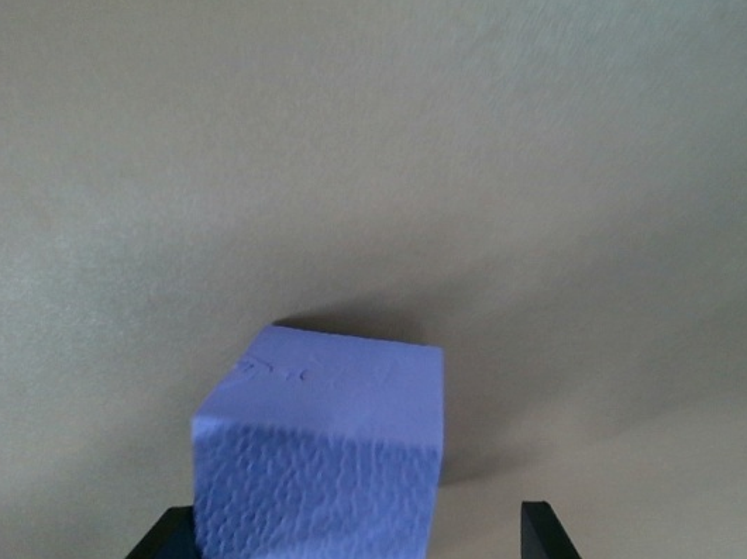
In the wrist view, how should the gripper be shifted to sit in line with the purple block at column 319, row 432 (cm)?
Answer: 1 to the left, 4 up
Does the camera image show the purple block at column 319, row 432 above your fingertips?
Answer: yes
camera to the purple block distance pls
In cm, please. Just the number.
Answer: 13
